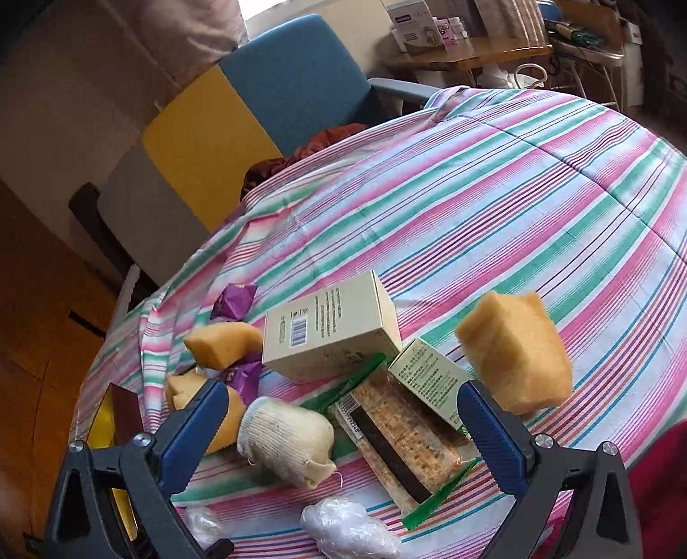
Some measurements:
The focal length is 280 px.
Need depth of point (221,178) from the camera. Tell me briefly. 32.5 in, roughly.
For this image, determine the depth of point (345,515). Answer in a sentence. The depth is 4.6 in.
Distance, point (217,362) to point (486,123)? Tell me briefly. Estimated: 18.9 in.
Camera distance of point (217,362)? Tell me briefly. Depth: 8.9 in.
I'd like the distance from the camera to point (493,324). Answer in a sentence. It's roughly 5.1 in from the lens.
